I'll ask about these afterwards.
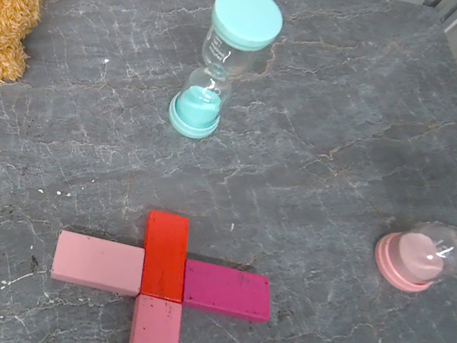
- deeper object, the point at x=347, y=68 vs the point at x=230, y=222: the point at x=347, y=68
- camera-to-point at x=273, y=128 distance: 14.2 inches
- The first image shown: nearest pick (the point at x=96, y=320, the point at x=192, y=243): the point at x=96, y=320
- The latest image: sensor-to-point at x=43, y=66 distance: 11.5 inches
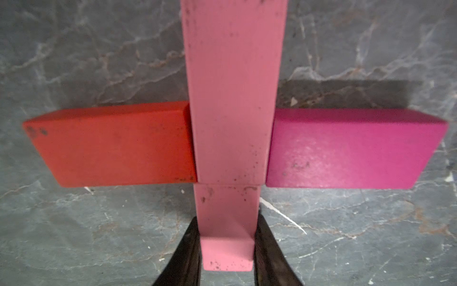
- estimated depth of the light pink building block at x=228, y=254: 3.3 inches
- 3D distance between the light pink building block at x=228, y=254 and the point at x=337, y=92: 3.5 inches
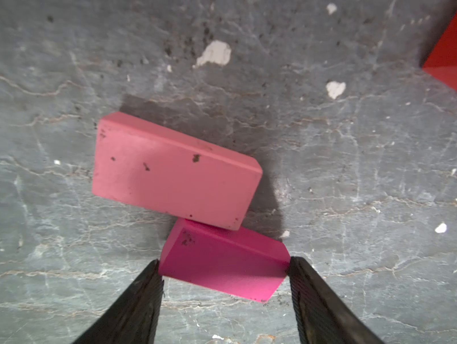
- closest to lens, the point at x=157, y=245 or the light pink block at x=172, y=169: the light pink block at x=172, y=169
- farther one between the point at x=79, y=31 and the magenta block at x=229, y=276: the magenta block at x=229, y=276
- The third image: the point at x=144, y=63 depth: 2.7 inches
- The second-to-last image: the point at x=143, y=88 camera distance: 2.6 inches
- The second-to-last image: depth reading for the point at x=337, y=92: 2.5 inches
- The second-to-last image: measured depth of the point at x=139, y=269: 4.7 inches
